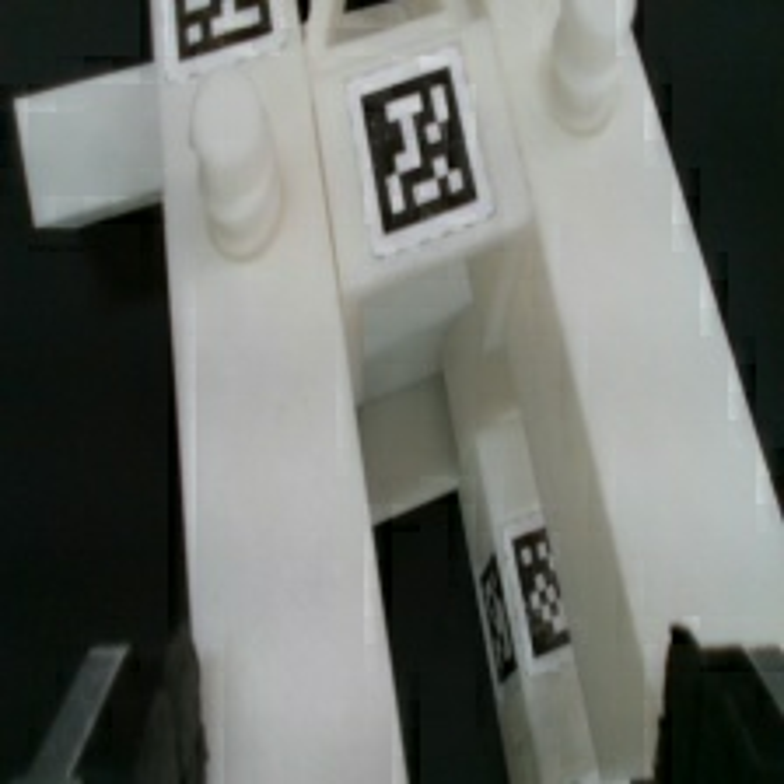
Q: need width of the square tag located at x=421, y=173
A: Width-wise, the square tag located at x=421, y=173 comes in at 2.9 centimeters.
